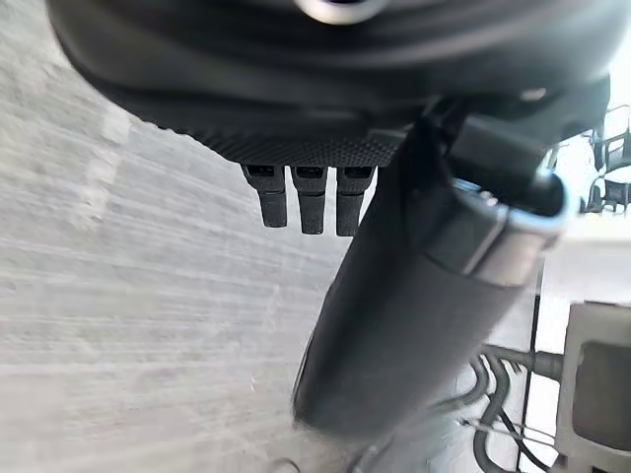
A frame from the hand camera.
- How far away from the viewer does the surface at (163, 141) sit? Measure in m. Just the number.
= 0.605
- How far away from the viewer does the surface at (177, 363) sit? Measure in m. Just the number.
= 0.639
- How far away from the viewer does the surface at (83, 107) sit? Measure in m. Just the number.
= 0.508
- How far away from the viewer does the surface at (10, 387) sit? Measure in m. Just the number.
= 0.457
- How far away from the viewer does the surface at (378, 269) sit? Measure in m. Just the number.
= 0.049
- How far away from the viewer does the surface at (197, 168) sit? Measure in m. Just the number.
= 0.656
